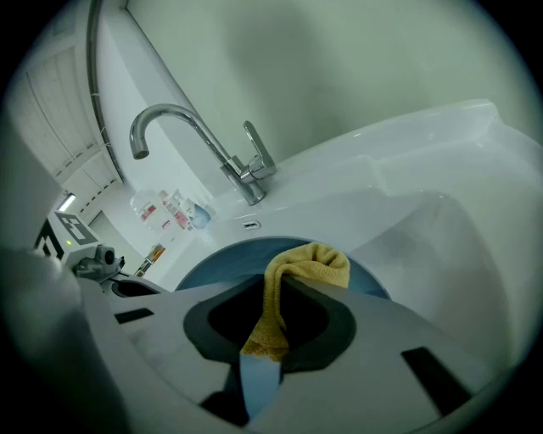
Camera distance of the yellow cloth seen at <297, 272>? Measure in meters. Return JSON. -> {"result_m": 0.100}
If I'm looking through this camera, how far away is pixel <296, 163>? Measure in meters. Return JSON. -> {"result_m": 0.234}
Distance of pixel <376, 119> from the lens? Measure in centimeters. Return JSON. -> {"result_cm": 21.0}
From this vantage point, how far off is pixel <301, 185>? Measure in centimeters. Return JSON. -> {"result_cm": 21.7}
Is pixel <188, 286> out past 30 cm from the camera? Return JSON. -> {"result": false}
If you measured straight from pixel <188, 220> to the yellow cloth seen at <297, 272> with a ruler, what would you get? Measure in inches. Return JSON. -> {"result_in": 20.4}
